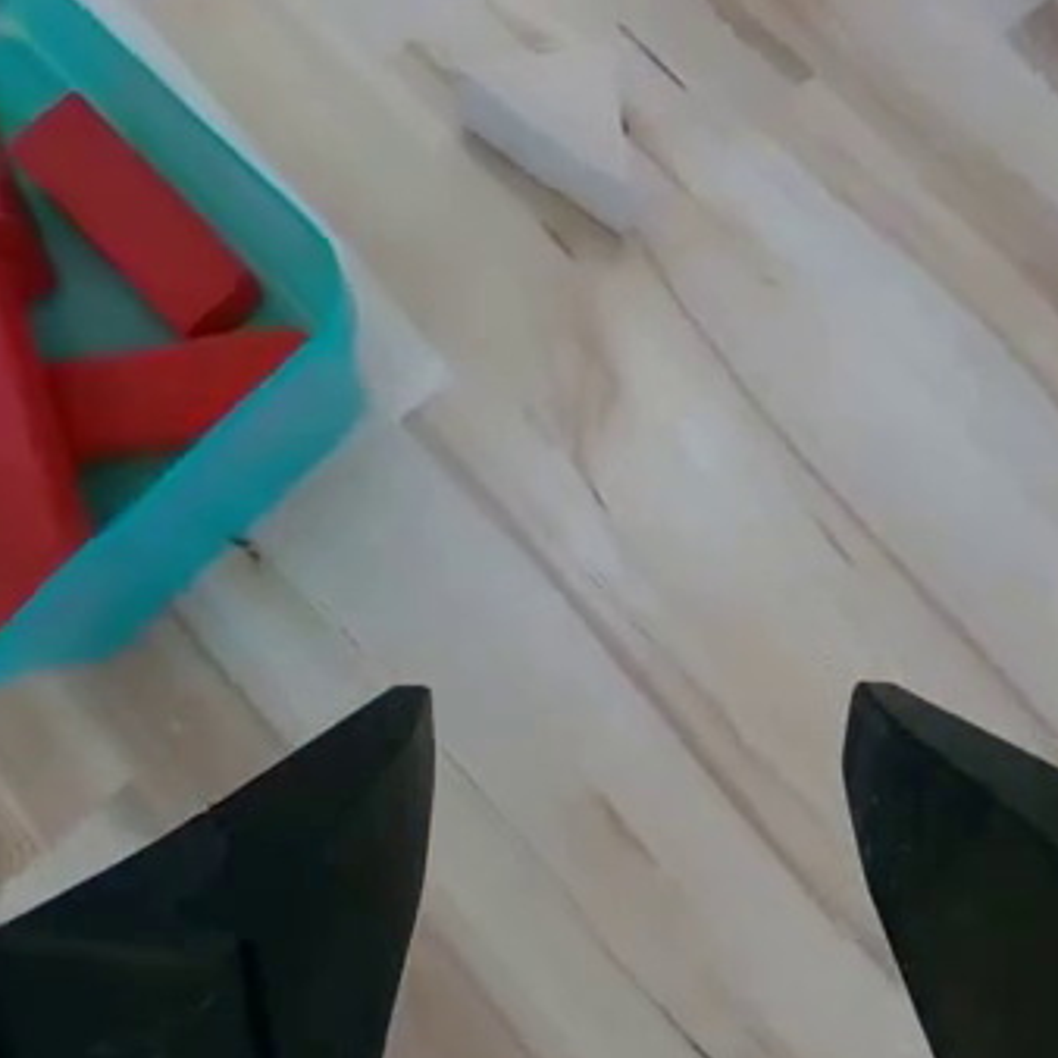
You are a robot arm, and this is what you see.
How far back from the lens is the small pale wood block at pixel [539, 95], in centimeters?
28.4 centimeters
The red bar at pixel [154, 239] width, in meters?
0.025 meters
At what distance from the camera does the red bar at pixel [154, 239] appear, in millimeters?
262 millimeters
